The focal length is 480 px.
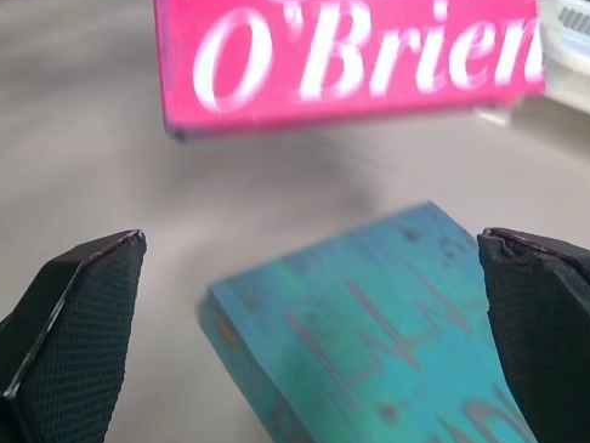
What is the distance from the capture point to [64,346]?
0.214 feet

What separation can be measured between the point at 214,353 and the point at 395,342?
78mm

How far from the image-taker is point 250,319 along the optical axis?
198 mm

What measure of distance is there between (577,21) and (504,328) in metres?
0.647

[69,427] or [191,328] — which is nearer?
[69,427]

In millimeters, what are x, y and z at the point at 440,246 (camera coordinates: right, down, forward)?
(75, 13, 257)

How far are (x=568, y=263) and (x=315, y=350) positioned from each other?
127 mm

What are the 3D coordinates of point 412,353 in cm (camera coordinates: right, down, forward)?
(4.7, 5.3, 20.0)

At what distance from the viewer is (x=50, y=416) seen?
0.203 feet

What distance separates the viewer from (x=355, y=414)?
176mm

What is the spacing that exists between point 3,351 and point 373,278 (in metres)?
0.184

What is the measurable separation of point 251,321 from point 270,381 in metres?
0.026

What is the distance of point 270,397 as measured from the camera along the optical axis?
0.184 meters

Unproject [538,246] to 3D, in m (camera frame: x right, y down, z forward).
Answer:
(0.042, 0.004, 0.086)

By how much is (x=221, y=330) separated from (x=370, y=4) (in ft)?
0.456

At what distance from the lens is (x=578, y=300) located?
72 millimetres

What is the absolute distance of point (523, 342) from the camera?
0.283 ft

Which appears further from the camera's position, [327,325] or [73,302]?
[327,325]

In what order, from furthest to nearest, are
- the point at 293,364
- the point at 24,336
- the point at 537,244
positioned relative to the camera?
the point at 293,364 → the point at 537,244 → the point at 24,336

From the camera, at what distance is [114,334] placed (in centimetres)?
8.4

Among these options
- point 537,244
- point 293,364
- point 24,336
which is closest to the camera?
point 24,336

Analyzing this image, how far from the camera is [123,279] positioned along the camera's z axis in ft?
0.295

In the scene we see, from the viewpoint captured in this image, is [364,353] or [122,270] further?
[364,353]
